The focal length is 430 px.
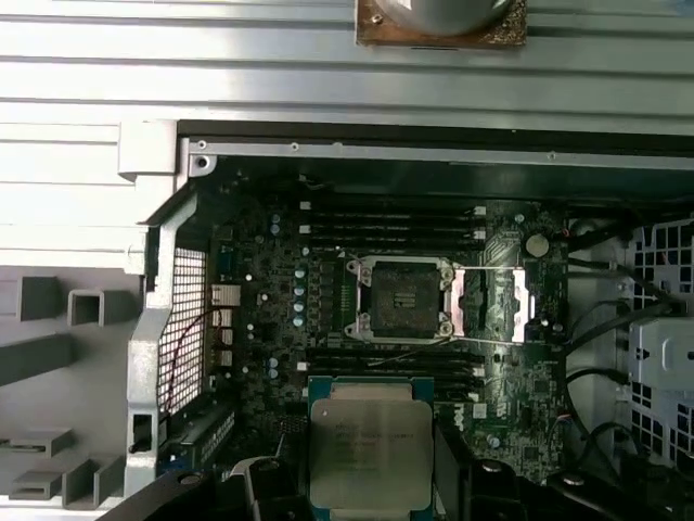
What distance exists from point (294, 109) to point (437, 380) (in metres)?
0.278

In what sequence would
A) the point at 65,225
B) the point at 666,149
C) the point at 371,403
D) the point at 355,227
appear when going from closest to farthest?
the point at 371,403 < the point at 666,149 < the point at 355,227 < the point at 65,225

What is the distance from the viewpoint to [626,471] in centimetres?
33.3

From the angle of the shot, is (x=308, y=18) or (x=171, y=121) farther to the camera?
(x=308, y=18)

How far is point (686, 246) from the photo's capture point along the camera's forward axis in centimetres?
32.2

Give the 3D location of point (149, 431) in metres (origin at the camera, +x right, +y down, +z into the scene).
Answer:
(-0.104, 0.088, 0.227)

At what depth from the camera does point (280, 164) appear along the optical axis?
0.261 meters

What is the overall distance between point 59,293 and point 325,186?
266mm

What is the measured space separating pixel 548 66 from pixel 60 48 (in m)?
0.465

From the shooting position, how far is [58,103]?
40.5cm

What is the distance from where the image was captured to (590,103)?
0.403 m

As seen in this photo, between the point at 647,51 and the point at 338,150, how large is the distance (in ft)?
1.203

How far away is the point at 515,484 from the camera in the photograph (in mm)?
103

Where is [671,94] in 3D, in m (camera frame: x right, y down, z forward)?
(0.309, -0.161, 0.403)

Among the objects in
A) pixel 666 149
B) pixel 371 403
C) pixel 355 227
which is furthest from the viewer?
pixel 355 227

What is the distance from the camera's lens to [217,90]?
0.404 meters

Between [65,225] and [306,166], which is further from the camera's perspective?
[65,225]

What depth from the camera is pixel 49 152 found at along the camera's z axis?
1.324 ft

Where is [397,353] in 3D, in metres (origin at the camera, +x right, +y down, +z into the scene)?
(0.046, 0.076, 0.374)

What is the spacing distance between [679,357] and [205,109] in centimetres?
43.2

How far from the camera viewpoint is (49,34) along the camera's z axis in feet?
1.337

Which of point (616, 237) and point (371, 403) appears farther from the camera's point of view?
point (616, 237)

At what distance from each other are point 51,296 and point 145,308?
212 mm
